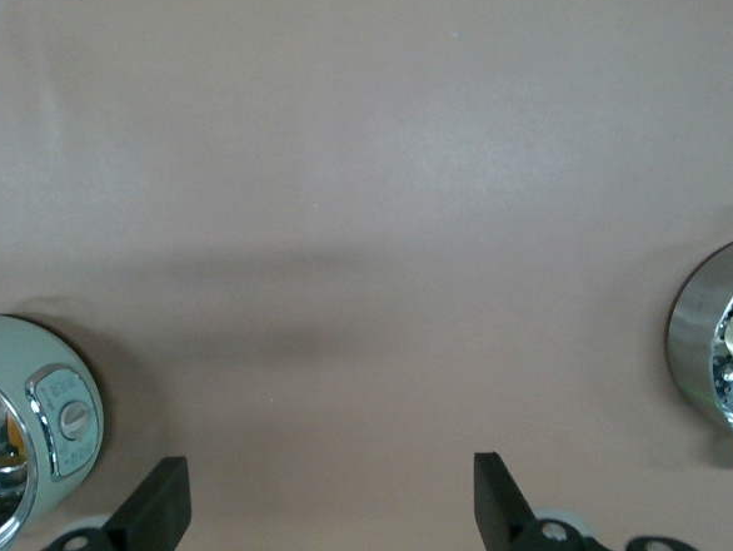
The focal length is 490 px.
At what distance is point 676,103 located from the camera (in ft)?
1.686

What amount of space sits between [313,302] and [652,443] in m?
0.440

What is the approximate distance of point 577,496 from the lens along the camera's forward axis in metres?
0.589

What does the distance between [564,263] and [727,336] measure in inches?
7.79

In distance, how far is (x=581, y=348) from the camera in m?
0.560

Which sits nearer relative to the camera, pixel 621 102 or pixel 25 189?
pixel 621 102

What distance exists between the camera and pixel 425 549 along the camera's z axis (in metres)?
0.610

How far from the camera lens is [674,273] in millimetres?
541

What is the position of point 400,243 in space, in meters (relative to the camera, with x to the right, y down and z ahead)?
(0.039, -0.036, 0.552)

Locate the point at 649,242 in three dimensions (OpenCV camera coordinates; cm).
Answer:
(31.6, -3.7, 53.8)

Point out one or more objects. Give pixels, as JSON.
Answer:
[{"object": "pot", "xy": [11, 427]}]

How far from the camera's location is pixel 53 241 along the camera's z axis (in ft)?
1.876

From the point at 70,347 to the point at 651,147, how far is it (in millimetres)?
713

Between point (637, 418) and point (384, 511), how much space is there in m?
0.328

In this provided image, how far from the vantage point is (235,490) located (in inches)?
24.01

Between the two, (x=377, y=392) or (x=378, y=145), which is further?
(x=377, y=392)

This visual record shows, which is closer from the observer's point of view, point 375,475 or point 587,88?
point 587,88

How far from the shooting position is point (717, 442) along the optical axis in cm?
56.9
